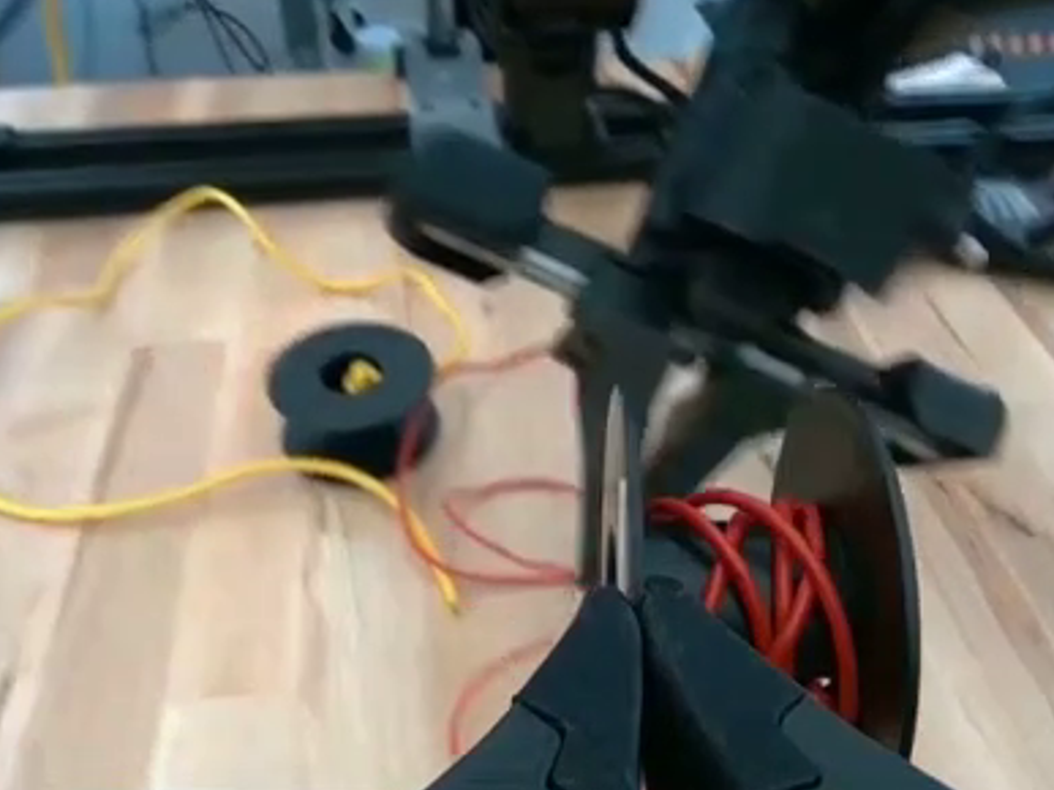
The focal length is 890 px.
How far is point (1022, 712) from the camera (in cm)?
30.0
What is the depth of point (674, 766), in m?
0.08
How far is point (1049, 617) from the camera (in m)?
0.33
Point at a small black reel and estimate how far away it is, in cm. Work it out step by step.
Pixel: (349, 380)
Edge pixels: (273, 401), (428, 401)
Size in pixels = 428 − 273 = 155 px
Real size ≈ 6.2 cm
Distance = focal length × real size / size in pixels = 890 × 6.2 / 155 = 35.6 cm
